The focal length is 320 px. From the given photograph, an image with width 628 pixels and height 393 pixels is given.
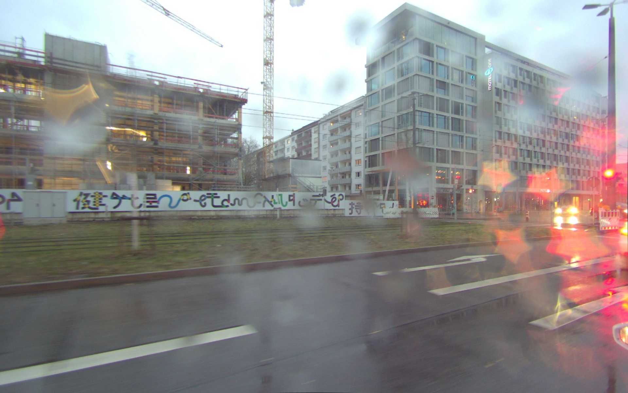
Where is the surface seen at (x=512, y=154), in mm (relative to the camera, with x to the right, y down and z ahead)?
(41823, -9024, 68792)

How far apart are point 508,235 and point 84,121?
42114 millimetres

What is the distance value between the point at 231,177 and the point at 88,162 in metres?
16.5

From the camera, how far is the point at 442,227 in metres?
17.5

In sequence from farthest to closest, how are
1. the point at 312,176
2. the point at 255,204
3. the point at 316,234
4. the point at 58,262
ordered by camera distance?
the point at 312,176 > the point at 255,204 > the point at 316,234 > the point at 58,262

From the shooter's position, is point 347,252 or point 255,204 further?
point 255,204

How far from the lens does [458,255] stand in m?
8.45

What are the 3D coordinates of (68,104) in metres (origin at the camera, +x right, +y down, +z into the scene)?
(-27.97, -10.16, 36.28)

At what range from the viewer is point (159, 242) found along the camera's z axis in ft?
37.8

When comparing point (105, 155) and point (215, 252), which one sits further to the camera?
point (105, 155)

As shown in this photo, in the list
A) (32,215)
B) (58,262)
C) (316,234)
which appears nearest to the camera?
(58,262)

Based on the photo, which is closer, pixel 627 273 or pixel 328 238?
pixel 627 273

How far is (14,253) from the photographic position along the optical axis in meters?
9.40

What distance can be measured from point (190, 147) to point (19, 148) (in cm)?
2153

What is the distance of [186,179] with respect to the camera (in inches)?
1598

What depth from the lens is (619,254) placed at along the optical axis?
292 inches

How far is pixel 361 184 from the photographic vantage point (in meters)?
77.5

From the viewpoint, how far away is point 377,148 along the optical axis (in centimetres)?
6560

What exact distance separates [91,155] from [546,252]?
143 ft

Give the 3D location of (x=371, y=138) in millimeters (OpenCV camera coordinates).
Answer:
(11527, -12189, 67793)

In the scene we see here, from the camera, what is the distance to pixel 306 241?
39.2 ft

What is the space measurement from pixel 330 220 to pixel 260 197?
16.0 m

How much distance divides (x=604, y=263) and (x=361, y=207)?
1393 inches
